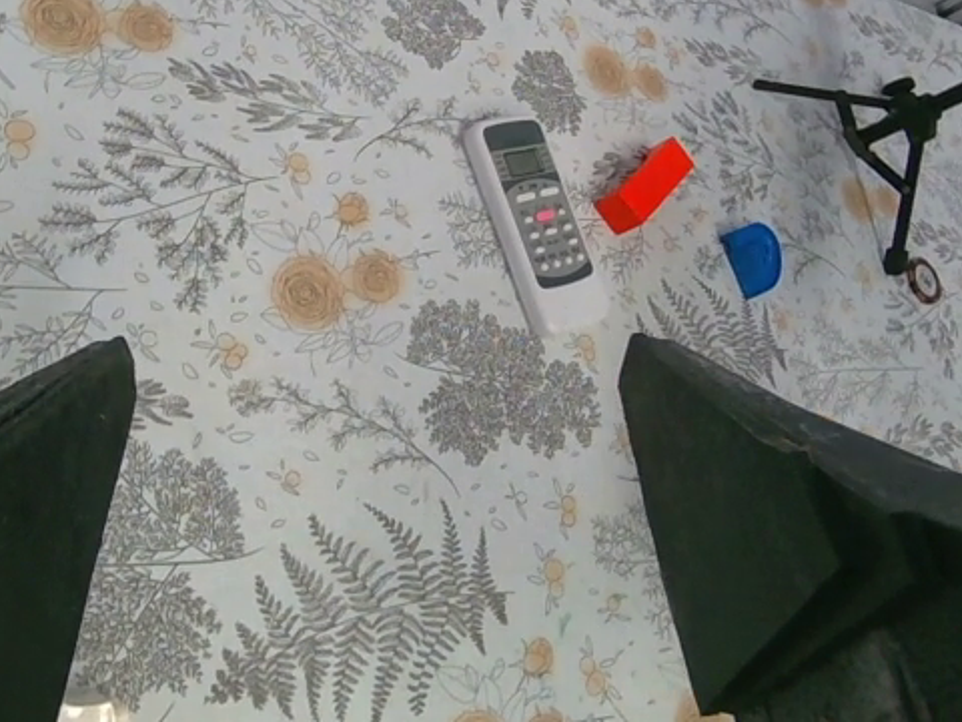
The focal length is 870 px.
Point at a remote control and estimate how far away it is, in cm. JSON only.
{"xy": [556, 279], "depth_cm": 50.1}
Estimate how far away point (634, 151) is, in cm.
59.0
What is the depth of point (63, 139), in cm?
40.7
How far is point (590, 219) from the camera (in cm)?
55.0
